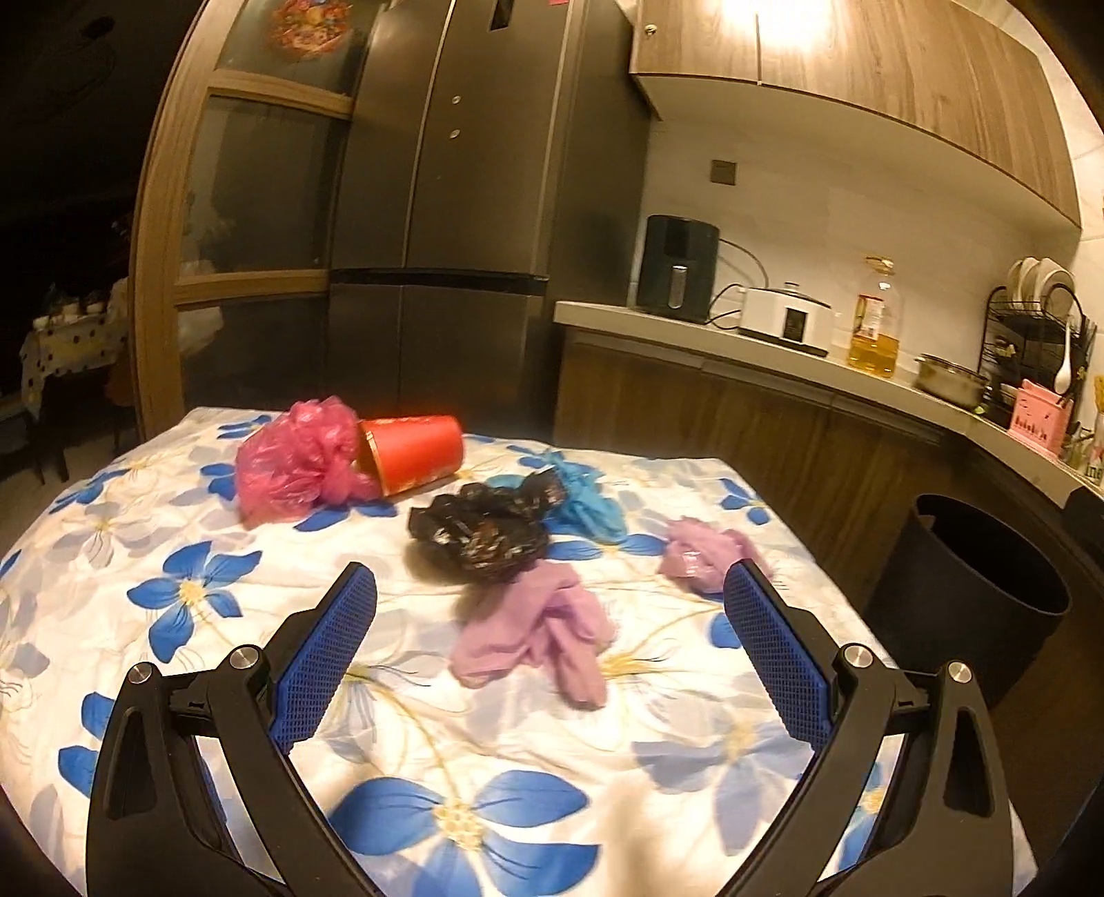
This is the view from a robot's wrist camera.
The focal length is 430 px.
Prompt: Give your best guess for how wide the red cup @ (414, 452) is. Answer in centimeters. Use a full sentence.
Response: For the red cup @ (414, 452), the width is 6.3 cm.

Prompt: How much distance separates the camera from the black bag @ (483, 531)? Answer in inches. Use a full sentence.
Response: In camera coordinates, the black bag @ (483, 531) has a depth of 9.4 in.

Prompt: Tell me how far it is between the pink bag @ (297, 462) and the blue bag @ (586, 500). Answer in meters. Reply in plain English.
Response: Straight-line distance, the pink bag @ (297, 462) to the blue bag @ (586, 500): 0.226 m.

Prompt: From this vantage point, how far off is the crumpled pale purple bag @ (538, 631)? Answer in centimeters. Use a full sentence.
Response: From where the picture was taken, the crumpled pale purple bag @ (538, 631) is about 20.7 cm away.

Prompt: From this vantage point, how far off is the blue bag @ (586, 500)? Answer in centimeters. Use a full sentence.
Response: The depth of the blue bag @ (586, 500) is 33.1 cm.

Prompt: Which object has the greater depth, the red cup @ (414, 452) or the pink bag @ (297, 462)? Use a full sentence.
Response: Depth comparison of the red cup @ (414, 452) and the pink bag @ (297, 462): the farther is the red cup.

